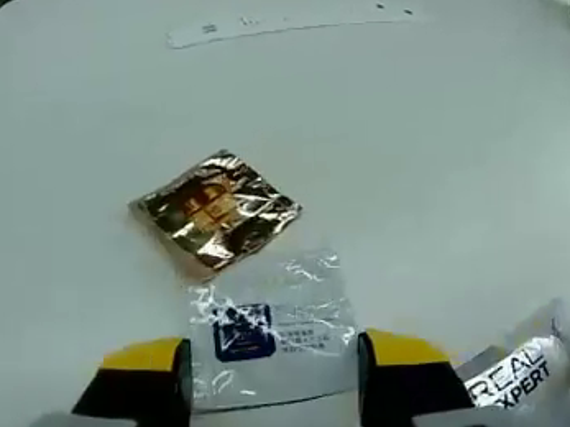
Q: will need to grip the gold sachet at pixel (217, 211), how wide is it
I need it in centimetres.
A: The true width of the gold sachet at pixel (217, 211) is 6 centimeters.
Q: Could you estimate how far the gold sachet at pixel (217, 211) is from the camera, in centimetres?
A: In camera coordinates, the gold sachet at pixel (217, 211) has a depth of 17 centimeters.
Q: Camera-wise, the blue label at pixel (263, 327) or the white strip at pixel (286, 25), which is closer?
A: In the depth comparison of the blue label at pixel (263, 327) and the white strip at pixel (286, 25), the closer one is the blue label.
